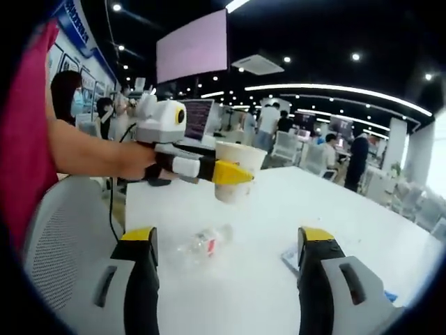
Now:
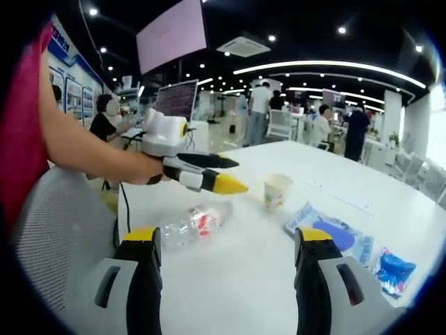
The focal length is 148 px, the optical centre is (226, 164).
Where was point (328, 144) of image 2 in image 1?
[330, 170]
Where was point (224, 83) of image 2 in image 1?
[234, 98]
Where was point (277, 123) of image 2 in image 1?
[282, 145]
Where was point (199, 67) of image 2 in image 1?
[212, 79]
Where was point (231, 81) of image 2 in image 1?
[242, 96]
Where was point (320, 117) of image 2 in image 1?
[326, 144]
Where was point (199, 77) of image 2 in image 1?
[211, 90]
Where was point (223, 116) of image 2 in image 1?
[229, 131]
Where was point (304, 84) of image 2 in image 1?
[313, 106]
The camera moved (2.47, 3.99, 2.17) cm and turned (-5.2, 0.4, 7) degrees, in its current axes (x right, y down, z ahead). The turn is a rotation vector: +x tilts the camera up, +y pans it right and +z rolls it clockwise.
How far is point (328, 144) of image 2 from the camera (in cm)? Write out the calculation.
Match in image 1: (330, 170)
Lens distortion: too large to triangulate
Depth by eye ≈ 202.2 cm
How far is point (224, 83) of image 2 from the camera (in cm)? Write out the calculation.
Match in image 1: (234, 98)
Lens distortion: too large to triangulate
Depth by eye ≈ 490.8 cm
